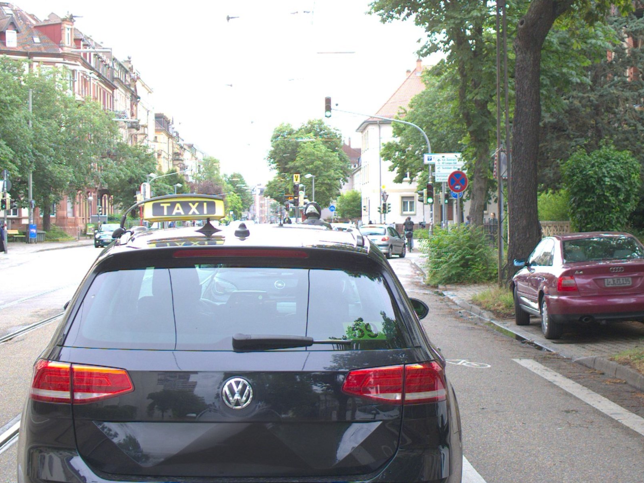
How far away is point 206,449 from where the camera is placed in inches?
189

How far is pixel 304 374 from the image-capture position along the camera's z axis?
4.94 metres

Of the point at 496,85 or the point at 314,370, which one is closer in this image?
the point at 314,370

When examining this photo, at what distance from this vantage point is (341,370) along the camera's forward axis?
4.88m

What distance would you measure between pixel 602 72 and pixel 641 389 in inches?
1119

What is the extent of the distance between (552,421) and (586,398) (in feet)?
5.30

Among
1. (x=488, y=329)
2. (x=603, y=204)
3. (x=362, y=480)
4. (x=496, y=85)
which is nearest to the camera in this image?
(x=362, y=480)

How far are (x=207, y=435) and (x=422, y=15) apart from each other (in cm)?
3151

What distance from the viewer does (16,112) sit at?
77857 mm

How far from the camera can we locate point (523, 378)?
1399cm

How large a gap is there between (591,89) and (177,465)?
36.2 m

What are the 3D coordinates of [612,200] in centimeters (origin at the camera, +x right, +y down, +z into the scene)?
(749, -105, 3573)

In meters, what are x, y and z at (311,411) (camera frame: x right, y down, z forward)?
(-0.04, 0.60, 4.87)

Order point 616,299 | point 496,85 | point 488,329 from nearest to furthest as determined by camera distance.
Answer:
point 616,299
point 488,329
point 496,85

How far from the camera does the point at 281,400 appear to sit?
4850 millimetres

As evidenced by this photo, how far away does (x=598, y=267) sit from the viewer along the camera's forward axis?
18114mm

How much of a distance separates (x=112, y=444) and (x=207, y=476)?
1.15 feet

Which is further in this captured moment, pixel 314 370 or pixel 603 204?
pixel 603 204

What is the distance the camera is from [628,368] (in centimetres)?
1405

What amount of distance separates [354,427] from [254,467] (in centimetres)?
41

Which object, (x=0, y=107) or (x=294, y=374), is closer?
(x=294, y=374)

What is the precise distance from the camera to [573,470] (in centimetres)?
872

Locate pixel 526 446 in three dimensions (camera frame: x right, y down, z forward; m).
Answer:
(1.42, 1.41, 9.61)
